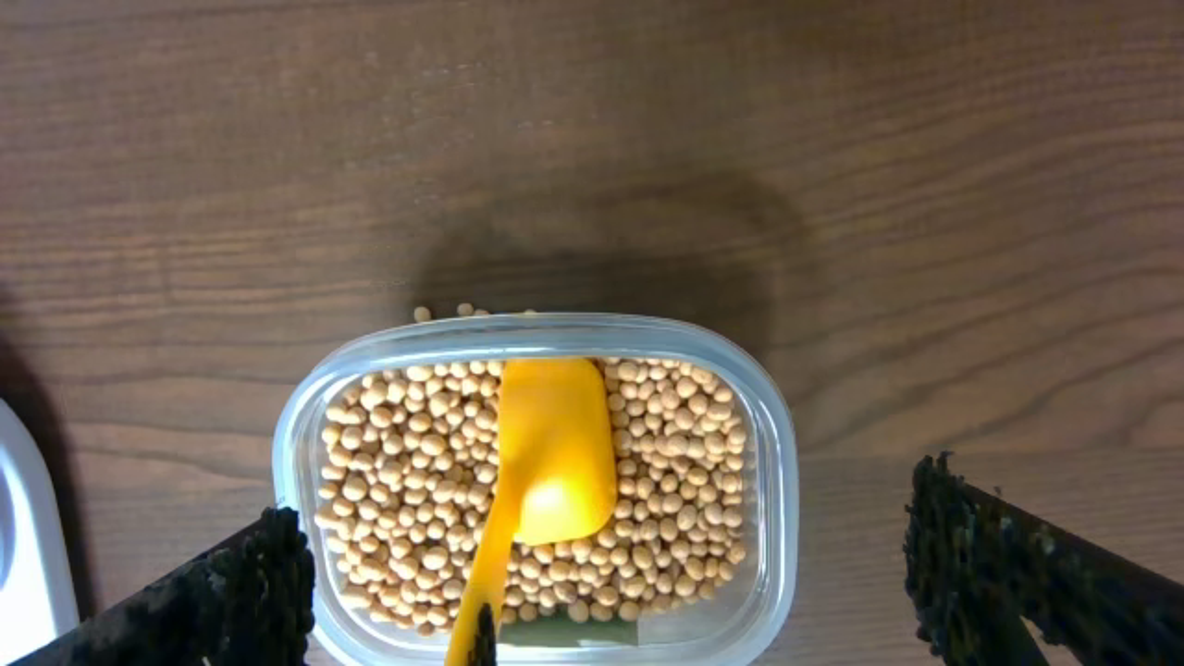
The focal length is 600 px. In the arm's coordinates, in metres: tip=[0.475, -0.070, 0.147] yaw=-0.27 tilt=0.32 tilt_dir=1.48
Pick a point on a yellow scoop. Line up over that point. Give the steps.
Yellow scoop: pixel (557, 463)
Going straight down, the gripper lands at: (605, 399)
Gap right in the image ≈ -0.014 m
Gap up in the image ≈ -0.015 m
Image right, in the arm's axes = (cos(yaw), sin(yaw)) = (cos(-0.27), sin(-0.27)) = (0.964, -0.267)
Image up, in the arm's axes = (-sin(yaw), cos(yaw)) = (0.267, 0.964)
Move = gap right × image right + gap up × image up = -0.014 × (0.964, -0.267) + (-0.015) × (0.267, 0.964) = (-0.018, -0.011) m
Goal = tip + move = (0.475, -0.070) + (-0.018, -0.011) = (0.457, -0.081) m
Length of the move = √((-0.018)² + (-0.011)²) = 0.021 m
Already lined up (within 0.02 m)? 0.021 ≥ 0.02, so no
